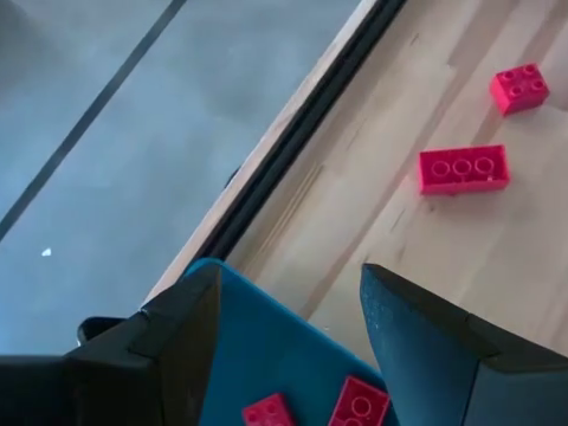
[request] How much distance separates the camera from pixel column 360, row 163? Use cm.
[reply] 36.1 centimetres or so.
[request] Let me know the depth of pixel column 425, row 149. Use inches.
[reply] Close to 13.8 inches.
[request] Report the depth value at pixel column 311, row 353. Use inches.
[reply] Close to 12.4 inches.
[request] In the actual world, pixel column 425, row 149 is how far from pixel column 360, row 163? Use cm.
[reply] Approximately 5.8 centimetres.
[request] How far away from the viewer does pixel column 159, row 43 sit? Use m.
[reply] I'd estimate 1.719 metres.
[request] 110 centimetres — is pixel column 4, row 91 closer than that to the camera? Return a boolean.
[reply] false
